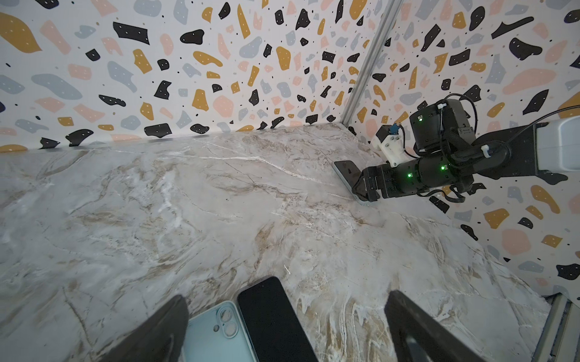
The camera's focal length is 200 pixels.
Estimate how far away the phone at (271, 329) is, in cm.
27.3
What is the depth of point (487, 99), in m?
0.506
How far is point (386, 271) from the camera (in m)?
0.398
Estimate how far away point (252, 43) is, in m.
0.499
